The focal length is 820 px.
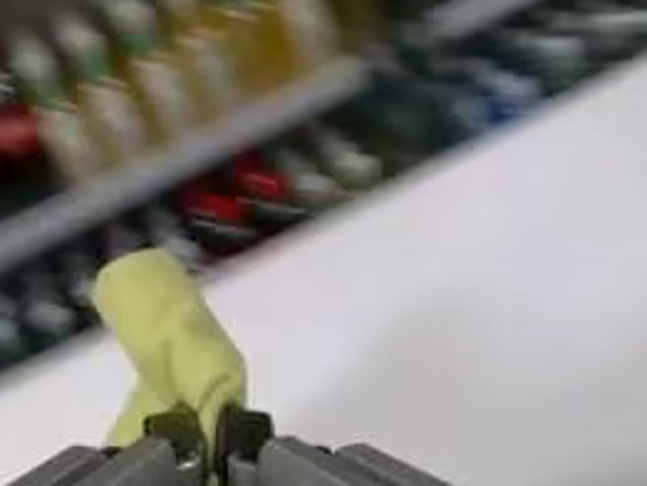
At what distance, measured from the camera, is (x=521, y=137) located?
678 millimetres

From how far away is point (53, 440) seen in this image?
0.538 metres

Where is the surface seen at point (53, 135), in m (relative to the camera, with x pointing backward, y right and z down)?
(-1.059, -0.364, -0.146)

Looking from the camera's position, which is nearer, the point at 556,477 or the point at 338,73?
the point at 556,477

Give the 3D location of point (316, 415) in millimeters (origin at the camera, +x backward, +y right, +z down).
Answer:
(-486, -6, 100)

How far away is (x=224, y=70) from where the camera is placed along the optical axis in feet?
3.660

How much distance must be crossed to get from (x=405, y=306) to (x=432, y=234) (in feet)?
0.264

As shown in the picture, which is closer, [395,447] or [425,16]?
[395,447]

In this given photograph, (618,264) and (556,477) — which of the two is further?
(618,264)

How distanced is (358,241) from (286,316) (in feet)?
0.288

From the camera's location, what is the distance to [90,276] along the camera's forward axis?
4.002ft

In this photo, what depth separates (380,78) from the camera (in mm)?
1138

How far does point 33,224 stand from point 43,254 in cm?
26.1

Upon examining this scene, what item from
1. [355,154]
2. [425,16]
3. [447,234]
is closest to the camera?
[447,234]

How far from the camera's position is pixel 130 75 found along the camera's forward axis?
109.5 centimetres

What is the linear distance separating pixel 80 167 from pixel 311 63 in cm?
35.3

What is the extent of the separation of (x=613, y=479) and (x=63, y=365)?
38.7 centimetres

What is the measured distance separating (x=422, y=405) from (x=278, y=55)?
0.771 meters

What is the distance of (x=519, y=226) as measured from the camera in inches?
22.87

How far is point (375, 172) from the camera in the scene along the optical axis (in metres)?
1.239

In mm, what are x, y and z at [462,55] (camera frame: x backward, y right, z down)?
(-1432, 224, -313)

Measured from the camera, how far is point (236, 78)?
113.0 centimetres

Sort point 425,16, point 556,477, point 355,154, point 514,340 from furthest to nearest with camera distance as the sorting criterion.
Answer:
1. point 355,154
2. point 425,16
3. point 514,340
4. point 556,477
